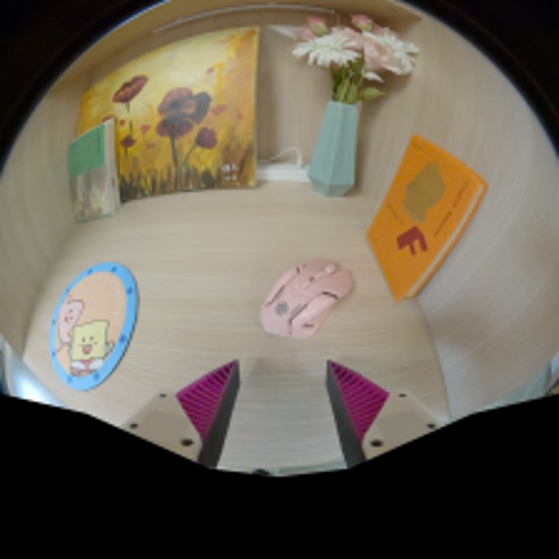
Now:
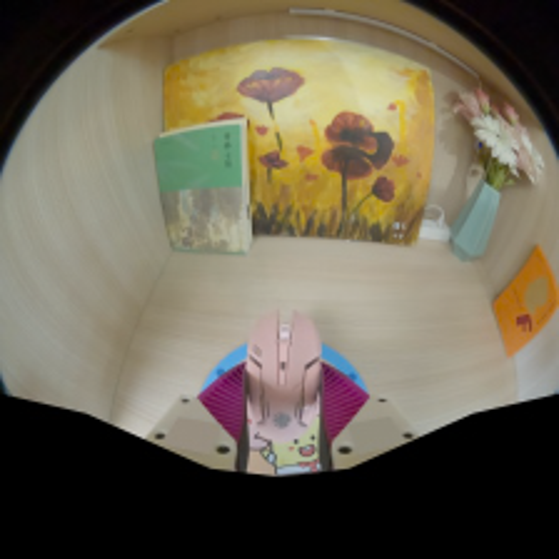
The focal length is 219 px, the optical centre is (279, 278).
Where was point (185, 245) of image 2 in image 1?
[82, 216]
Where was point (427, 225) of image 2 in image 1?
[282, 168]
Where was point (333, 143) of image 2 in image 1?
[162, 115]
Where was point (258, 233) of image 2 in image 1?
[124, 199]
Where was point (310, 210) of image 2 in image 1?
[152, 172]
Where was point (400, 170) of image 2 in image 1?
[219, 118]
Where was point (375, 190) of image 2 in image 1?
[199, 141]
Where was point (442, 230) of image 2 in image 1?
[301, 170]
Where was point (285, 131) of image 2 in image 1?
[135, 117]
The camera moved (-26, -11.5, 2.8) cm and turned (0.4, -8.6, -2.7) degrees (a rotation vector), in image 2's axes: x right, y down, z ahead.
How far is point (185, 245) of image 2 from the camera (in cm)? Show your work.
In image 1: (82, 216)
Lens distortion: too large to triangulate
Depth by eye ≈ 40.7 cm
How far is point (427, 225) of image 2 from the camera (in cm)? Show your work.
In image 1: (282, 168)
Lens distortion: too large to triangulate
Depth by eye ≈ 40.5 cm
